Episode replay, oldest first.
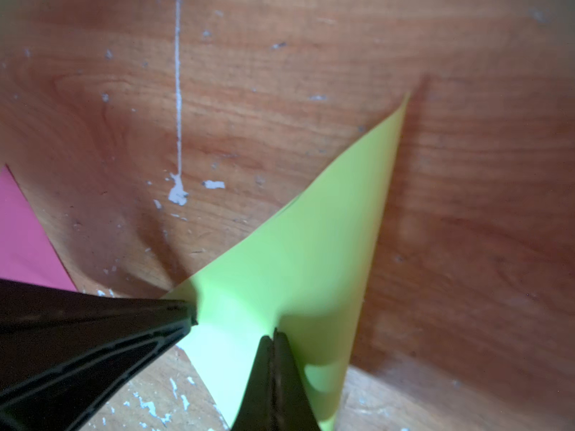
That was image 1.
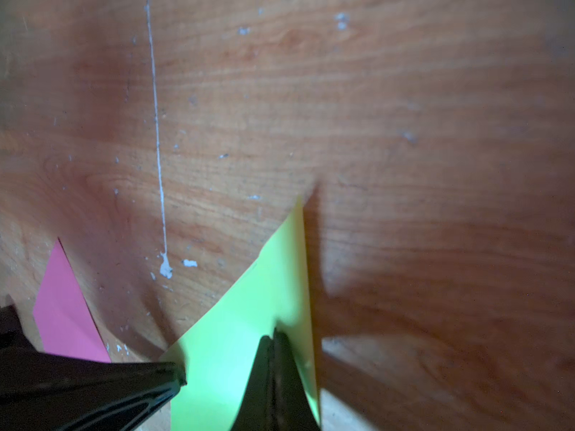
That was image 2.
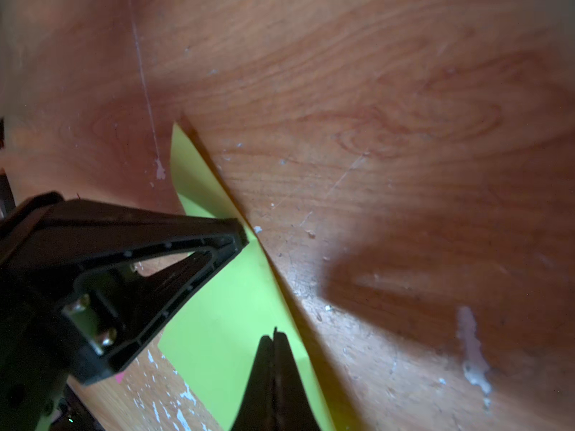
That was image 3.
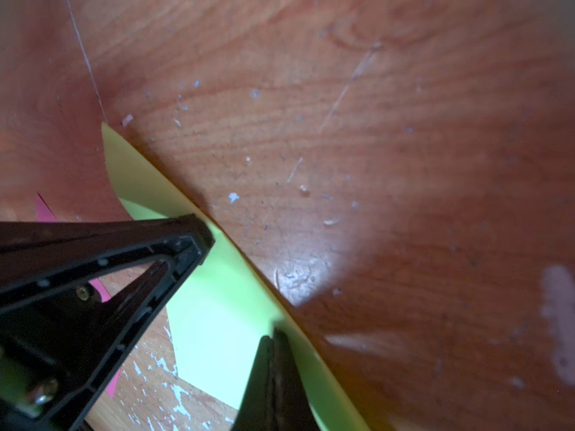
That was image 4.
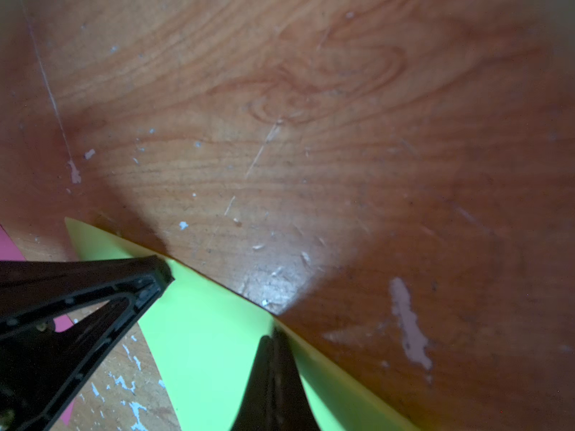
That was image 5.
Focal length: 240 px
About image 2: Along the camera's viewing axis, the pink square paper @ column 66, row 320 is 206 millimetres out.
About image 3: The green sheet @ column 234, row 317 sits 144 millimetres from the camera.
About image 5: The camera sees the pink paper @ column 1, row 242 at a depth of 194 millimetres.
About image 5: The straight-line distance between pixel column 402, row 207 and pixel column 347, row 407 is 72 millimetres.
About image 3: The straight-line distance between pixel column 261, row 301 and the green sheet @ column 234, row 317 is 26 millimetres.
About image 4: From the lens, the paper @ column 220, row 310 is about 111 millimetres away.
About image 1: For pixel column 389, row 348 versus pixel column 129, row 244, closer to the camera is pixel column 389, row 348.
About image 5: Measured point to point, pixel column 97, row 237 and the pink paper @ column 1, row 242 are 150 millimetres apart.
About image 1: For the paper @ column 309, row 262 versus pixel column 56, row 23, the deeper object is pixel column 56, row 23.
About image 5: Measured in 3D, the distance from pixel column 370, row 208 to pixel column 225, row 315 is 75 millimetres.
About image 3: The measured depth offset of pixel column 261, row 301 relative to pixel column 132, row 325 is 22 millimetres.
